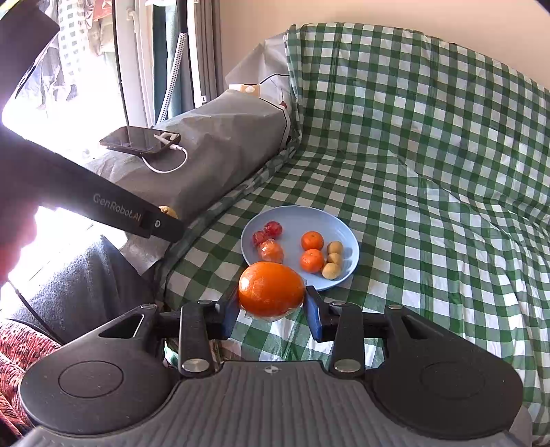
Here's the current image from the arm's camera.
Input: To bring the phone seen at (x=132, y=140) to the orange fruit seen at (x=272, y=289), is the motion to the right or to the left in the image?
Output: Right.
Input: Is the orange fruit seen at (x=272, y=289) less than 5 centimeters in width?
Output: Yes.
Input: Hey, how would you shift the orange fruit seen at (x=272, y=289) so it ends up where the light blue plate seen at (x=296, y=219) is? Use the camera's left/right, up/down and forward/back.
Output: Right 4.4 centimeters, up 5.0 centimeters, forward 36.0 centimeters.
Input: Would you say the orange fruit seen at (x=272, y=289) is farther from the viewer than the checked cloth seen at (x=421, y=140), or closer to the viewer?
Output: Closer.
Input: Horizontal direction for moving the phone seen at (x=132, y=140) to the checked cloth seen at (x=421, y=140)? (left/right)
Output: Right.
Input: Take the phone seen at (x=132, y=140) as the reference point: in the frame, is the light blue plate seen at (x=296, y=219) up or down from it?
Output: Down.
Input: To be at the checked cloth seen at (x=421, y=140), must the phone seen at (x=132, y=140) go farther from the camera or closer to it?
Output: Farther.
